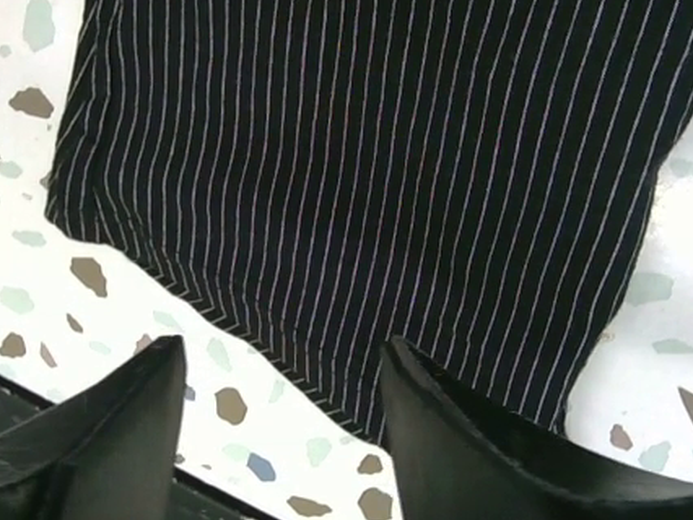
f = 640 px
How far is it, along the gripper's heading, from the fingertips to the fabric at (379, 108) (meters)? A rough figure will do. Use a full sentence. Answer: The fingertips would come level with the fabric at (379, 108) after a forward move of 0.07 meters.
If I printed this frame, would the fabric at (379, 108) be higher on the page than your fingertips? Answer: Yes.
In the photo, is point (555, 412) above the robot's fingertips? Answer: No.
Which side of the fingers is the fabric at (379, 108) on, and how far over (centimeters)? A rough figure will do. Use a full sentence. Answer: Centering the tool tip on the fabric at (379, 108) calls for a sideways translation of 3 centimeters right.
